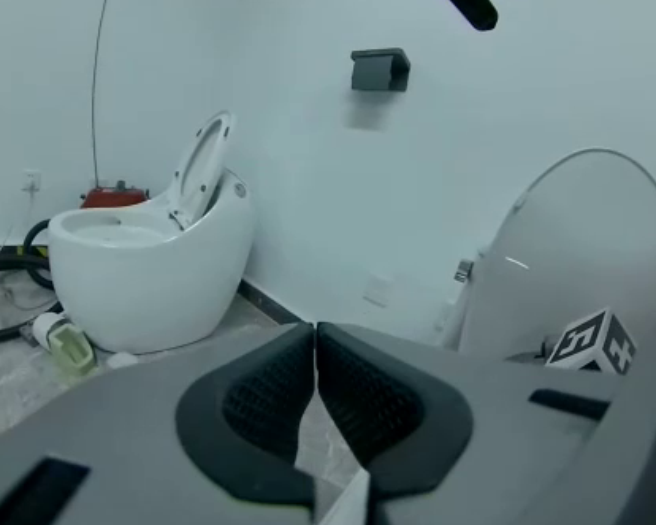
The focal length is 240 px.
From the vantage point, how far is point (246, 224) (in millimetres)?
777

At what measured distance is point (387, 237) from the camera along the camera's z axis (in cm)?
79.9

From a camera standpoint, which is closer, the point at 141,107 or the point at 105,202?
the point at 105,202

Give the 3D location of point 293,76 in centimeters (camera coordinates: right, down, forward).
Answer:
(-14.9, -82.6, 85.9)

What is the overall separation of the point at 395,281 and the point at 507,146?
0.55 metres

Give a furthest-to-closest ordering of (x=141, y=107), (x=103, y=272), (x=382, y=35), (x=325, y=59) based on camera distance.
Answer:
1. (x=141, y=107)
2. (x=325, y=59)
3. (x=382, y=35)
4. (x=103, y=272)

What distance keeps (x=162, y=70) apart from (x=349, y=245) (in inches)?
54.31

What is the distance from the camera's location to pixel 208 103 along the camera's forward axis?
3.758ft

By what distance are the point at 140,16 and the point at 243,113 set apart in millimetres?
837

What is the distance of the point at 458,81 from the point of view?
1.847ft

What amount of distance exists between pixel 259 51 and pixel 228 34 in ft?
1.33

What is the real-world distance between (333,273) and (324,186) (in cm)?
34.2

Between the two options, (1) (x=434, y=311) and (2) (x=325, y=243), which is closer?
(1) (x=434, y=311)

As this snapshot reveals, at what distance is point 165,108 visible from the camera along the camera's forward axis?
0.99m

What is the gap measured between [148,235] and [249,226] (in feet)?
1.32

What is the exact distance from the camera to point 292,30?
0.81m

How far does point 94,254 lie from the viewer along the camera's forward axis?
46.4 cm

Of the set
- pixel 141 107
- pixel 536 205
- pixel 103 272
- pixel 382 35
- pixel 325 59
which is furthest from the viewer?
pixel 141 107

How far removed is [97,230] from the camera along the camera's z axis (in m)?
0.64

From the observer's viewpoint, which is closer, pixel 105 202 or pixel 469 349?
pixel 469 349

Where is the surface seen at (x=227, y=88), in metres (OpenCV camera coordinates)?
(-0.603, -1.016, 1.102)

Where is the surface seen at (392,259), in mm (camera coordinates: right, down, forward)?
(217, -7, 807)

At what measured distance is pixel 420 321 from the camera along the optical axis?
79.5 cm
